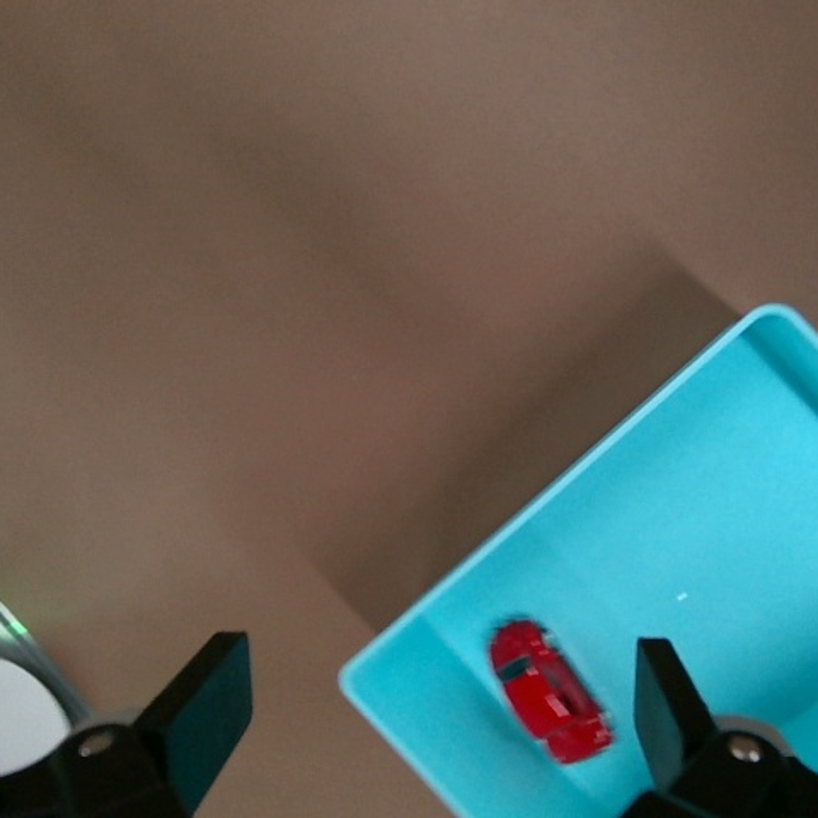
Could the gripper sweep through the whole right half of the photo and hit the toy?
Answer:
Yes.
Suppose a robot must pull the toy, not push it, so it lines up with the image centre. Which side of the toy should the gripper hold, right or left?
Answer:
Left.
